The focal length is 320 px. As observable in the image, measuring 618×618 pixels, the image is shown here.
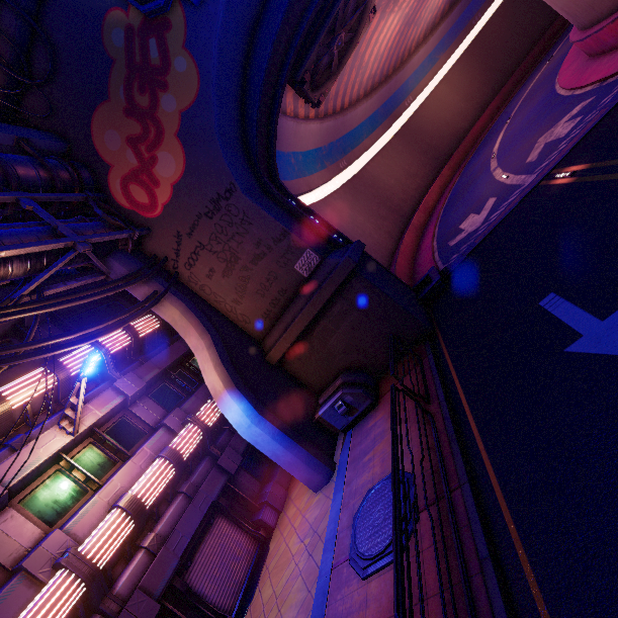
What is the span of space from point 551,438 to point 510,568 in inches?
76.7

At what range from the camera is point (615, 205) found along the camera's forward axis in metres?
7.63

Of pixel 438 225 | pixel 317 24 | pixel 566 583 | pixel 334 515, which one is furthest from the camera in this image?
pixel 438 225

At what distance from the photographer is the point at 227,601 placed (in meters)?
9.30

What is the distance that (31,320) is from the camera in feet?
38.5

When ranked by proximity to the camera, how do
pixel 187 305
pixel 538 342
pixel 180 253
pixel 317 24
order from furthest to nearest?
pixel 317 24
pixel 180 253
pixel 187 305
pixel 538 342

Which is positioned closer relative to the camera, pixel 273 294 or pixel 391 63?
pixel 273 294

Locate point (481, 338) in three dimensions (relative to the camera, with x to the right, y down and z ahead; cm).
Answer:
(457, 78, 862)

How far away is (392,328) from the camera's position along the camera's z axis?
11.7 meters

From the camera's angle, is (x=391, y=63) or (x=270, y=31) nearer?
(x=270, y=31)

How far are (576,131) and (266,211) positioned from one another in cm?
1256

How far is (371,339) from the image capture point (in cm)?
1199

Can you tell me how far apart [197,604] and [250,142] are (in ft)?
52.0

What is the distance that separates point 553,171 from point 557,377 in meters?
10.2

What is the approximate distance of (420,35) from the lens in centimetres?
3433

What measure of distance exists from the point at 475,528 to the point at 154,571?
8.30m

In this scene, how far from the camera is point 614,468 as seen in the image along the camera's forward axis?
4.03 m

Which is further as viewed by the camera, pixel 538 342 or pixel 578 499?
pixel 538 342

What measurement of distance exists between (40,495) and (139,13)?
15.0 meters

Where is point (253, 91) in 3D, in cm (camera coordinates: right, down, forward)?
(-221, -863, 1297)

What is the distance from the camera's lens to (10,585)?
6.74 metres

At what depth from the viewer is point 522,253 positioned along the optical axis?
9927 millimetres

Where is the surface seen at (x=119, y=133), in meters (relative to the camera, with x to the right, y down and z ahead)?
(-7.05, -6.55, 12.05)
